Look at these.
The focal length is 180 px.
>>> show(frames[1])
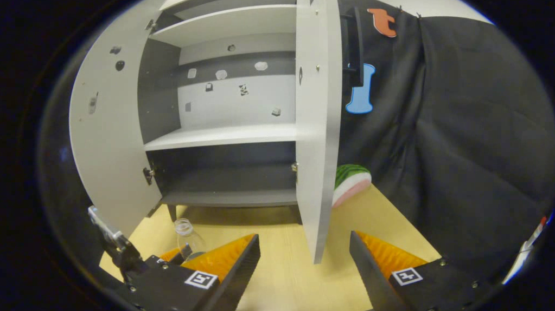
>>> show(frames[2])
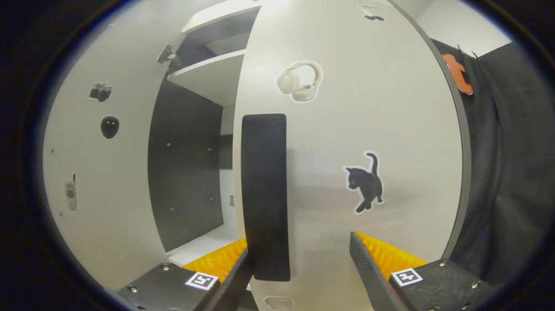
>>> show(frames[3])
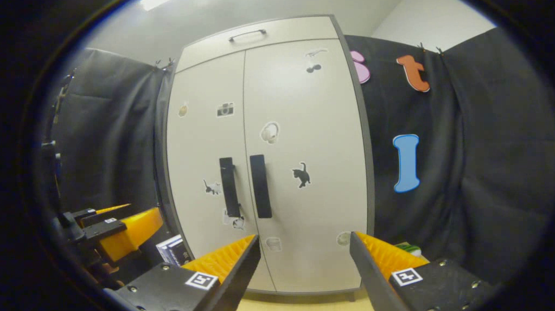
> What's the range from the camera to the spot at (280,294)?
36.5cm
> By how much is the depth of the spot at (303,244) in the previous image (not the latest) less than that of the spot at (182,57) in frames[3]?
28.5cm
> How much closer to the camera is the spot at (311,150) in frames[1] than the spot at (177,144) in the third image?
16.1cm
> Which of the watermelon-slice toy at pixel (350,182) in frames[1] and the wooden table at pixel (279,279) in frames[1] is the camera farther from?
The watermelon-slice toy
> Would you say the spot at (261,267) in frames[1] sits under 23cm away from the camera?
Nope
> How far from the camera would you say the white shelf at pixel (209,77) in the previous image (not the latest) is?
32.6cm
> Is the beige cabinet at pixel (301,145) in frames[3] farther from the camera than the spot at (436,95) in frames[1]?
Nope
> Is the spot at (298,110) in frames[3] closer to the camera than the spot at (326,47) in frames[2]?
Nope
